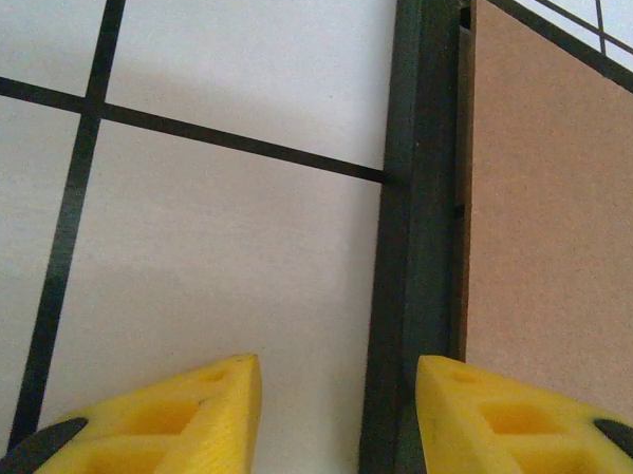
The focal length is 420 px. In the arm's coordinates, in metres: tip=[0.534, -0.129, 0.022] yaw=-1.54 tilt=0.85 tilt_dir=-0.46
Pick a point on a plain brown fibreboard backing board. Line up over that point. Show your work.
Plain brown fibreboard backing board: pixel (570, 210)
Going straight down, the gripper lands at: (315, 371)
Gap right in the picture ≈ 0.098 m
Gap up in the picture ≈ 0.053 m
Picture right, in the arm's axes = (cos(yaw), sin(yaw)) = (cos(-1.54), sin(-1.54)) = (0.031, -1.000)
Picture up, in the arm's axes = (-sin(yaw), cos(yaw)) = (1.000, 0.031)
Move = gap right × picture right + gap up × picture up = 0.098 × (0.031, -1.000) + 0.053 × (1.000, 0.031) = (0.056, -0.096) m
New position = tip + move = (0.534, -0.129) + (0.056, -0.096) = (0.590, -0.225) m
Length of the move = √(0.056² + (-0.096)²) = 0.111 m
Already lined up (within 0.02 m)? 0.111 ≥ 0.02, so no
